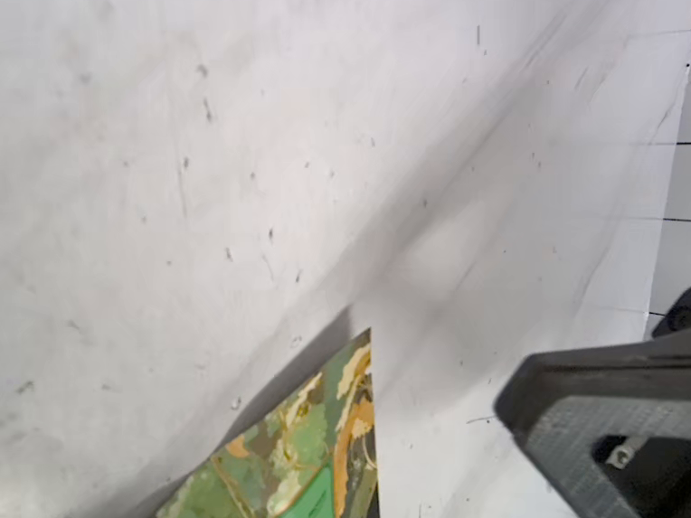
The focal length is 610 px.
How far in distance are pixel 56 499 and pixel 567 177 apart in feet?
0.778

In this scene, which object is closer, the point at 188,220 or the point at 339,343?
the point at 188,220

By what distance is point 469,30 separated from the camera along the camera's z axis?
0.557ft

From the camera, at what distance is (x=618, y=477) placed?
0.453 ft

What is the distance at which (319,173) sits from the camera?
0.396 ft

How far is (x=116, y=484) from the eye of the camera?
0.086 m

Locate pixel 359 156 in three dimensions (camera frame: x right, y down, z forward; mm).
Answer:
(2, -19, 133)

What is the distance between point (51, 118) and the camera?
2.80 inches

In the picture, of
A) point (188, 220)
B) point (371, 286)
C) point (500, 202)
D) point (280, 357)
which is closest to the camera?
point (188, 220)

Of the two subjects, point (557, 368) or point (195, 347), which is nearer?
point (195, 347)

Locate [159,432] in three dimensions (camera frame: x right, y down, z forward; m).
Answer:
(-0.030, 0.027, 0.093)

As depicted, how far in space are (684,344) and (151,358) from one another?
0.372 ft

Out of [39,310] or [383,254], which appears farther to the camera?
[383,254]

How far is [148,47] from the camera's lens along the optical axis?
0.271 ft

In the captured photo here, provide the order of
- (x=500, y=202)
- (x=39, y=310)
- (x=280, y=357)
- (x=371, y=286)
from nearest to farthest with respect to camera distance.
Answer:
(x=39, y=310)
(x=280, y=357)
(x=371, y=286)
(x=500, y=202)

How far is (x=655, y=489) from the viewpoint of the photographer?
14.7cm

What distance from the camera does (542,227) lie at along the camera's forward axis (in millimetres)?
252

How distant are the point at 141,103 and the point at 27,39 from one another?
17 millimetres

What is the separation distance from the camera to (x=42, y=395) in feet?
0.241

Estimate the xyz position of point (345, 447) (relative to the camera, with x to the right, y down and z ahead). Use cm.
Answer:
(-0.1, 4.2, 14.4)

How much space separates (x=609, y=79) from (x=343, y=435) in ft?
0.736

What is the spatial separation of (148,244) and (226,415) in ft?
0.118

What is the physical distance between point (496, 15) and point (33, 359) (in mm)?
153
